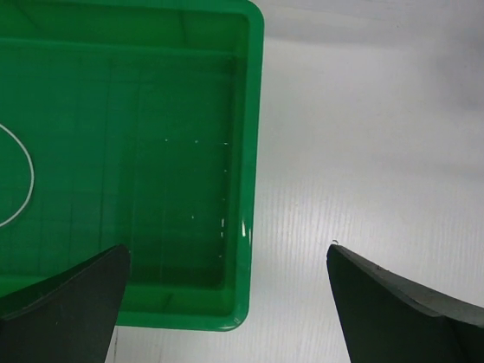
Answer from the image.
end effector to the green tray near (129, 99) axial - 19.3 cm
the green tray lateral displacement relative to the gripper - left by 9.1 cm
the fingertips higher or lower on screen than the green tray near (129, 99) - lower
